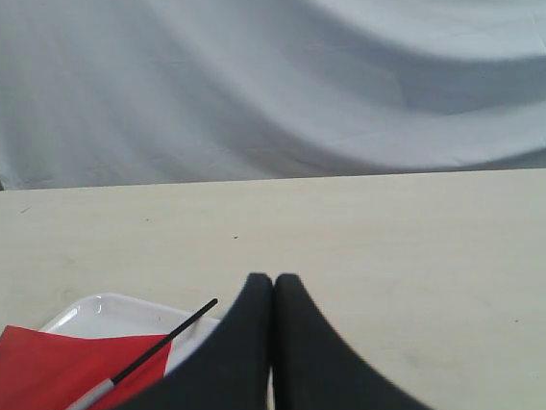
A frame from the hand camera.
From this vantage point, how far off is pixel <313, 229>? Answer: That's 0.567 m.
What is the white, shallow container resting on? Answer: A pale wooden surface
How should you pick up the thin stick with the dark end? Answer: Grip it gently around its shaft and lift slowly so that nothing under it gets dragged along.
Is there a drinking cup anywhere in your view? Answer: No
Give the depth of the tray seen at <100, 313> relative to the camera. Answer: Close to 0.448 m.
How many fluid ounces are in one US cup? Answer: Eight fluid ounces
